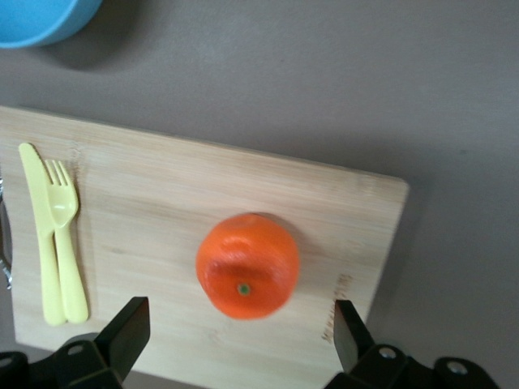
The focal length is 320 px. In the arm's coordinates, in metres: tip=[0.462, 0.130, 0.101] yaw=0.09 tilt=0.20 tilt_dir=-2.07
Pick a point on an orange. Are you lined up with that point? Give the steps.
Orange: pixel (247, 257)
Spot straight below the gripper: (253, 274)
Offset right in the image ≈ -0.004 m
Offset up in the image ≈ 0.012 m
Image right, in the arm's axes = (cos(yaw), sin(yaw)) = (cos(0.09), sin(0.09)) = (0.996, 0.090)
Image up, in the arm's axes = (-sin(yaw), cos(yaw)) = (-0.090, 0.996)
Move = offset right × image right + offset up × image up = -0.004 × (0.996, 0.090) + 0.012 × (-0.090, 0.996) = (-0.005, 0.012) m
Goal = tip + move = (0.462, 0.130) + (-0.005, 0.012) = (0.457, 0.142) m
Length of the move = √((-0.005)² + 0.012²) = 0.013 m
Lined up (within 0.02 m)? 0.013 < 0.02, so yes
